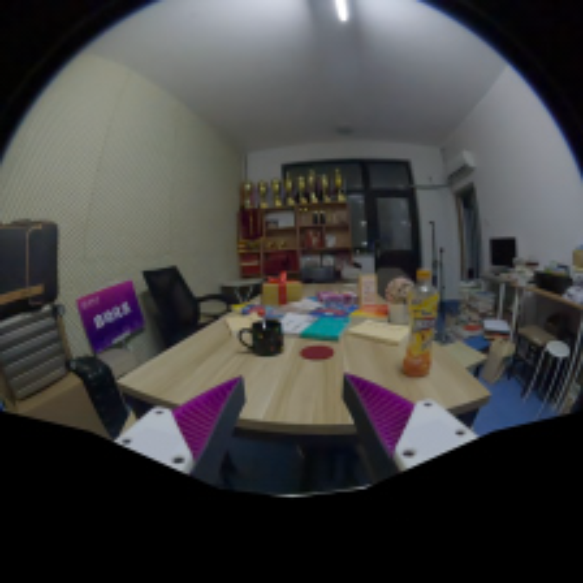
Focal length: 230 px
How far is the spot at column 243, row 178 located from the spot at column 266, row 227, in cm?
Around 107.5 cm
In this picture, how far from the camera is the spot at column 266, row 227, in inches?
Around 140.8 in
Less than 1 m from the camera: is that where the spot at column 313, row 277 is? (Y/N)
N
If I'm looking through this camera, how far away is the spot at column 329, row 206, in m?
Around 3.363 m
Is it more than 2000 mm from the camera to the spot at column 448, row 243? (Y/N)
Y
